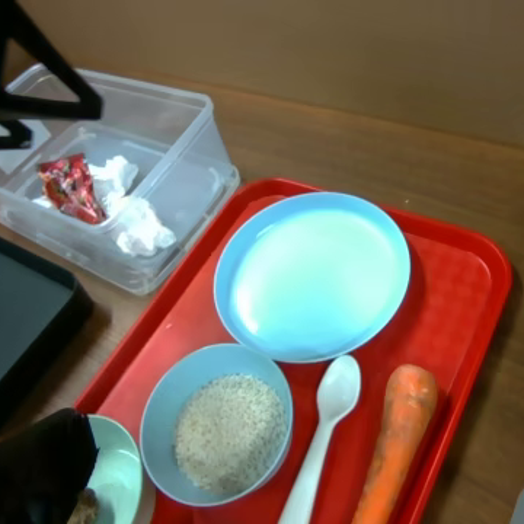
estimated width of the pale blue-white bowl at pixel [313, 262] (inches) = 7.2
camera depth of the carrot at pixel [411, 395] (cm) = 33.8
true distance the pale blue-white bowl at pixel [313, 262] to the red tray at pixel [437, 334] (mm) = 136
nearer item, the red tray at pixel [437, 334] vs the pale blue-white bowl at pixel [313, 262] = red tray
